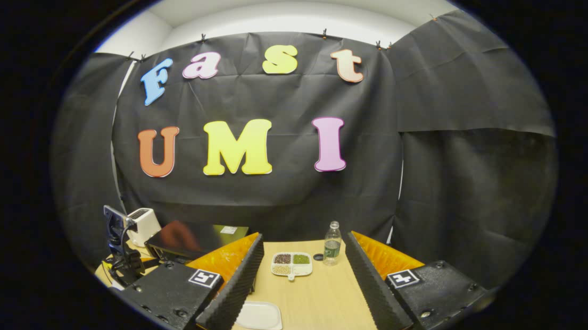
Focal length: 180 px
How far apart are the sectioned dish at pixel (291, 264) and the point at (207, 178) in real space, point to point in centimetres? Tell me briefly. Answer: Around 59.1 cm, point to point.
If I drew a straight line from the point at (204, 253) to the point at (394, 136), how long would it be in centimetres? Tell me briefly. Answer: 105.3 cm
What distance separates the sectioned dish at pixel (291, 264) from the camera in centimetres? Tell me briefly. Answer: Its depth is about 57.0 cm.
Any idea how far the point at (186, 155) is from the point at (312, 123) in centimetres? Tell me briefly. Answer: Around 66.0 cm, point to point.
